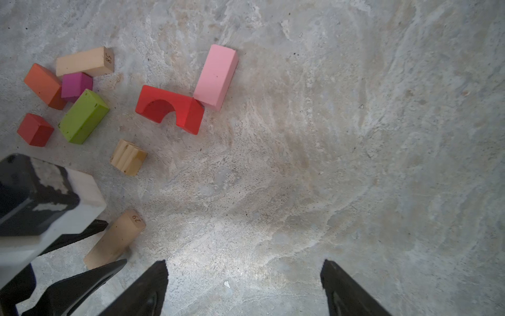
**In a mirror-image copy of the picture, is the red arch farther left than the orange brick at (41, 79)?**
Yes.

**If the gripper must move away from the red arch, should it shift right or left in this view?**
Right.

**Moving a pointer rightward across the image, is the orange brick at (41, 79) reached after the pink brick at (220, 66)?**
No.

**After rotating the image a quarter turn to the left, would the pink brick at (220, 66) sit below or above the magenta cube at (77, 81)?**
Above.

